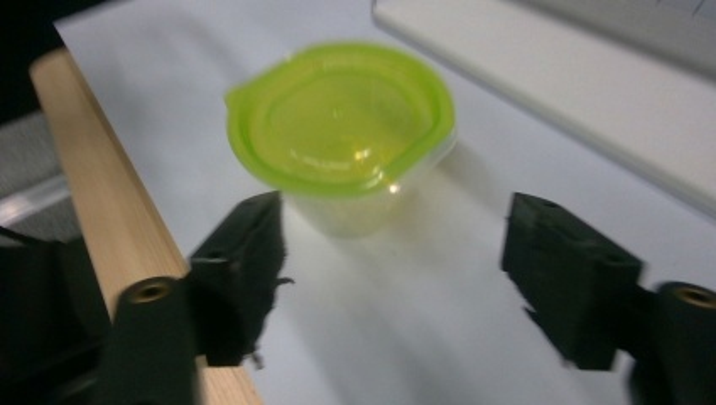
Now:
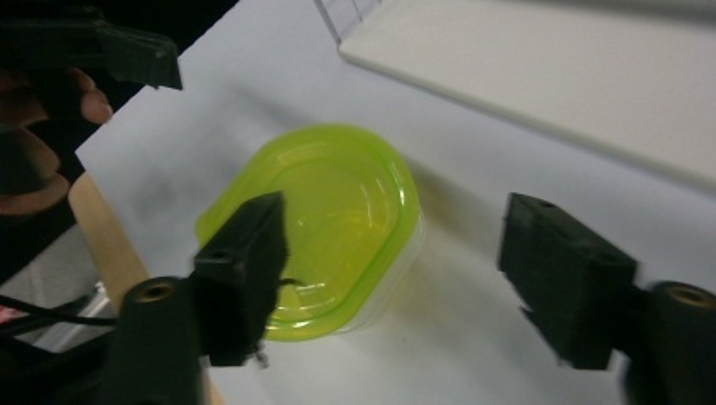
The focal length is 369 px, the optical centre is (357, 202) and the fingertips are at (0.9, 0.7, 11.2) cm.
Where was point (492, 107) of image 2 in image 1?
[504, 87]
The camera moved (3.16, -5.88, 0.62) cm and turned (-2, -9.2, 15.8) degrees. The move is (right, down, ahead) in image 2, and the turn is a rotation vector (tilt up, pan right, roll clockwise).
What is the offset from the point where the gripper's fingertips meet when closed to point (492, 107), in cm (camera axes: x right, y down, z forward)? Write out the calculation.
Match in image 1: (504, 87)
Lens distortion: small
Without the rotation = (504, 87) rotated by (2, 9.2, -15.8) degrees = (536, 16)
Shift in y = 16 − 107 = -91 px
Pixels from centre = 16 − 202 = -186 px
Depth = (focal length × move down − pixels from centre × move ahead) ÷ shift = (369 × (-5.88) − (-186) × 0.62) ÷ (-91) = (-2169.72 − (-115.32)) ÷ (-91) = -2054.4 ÷ (-91) = 22.6 cm
Right of the camera = (x − centre x) × depth ÷ focal length = (492 − 357) × 22.6 ÷ 369 = 8.3 cm
Down from the camera = (y − centre y) × depth ÷ focal length = (107 − 202) × 22.6 ÷ 369 = -5.8 cm
From the fingertips = (right, down, depth) − fingertips = (8.3, -5.8, 22.6) − (0.9, 0.7, 11.2) = (7.4, -6.5, 11.4) cm
Between the fingers? no
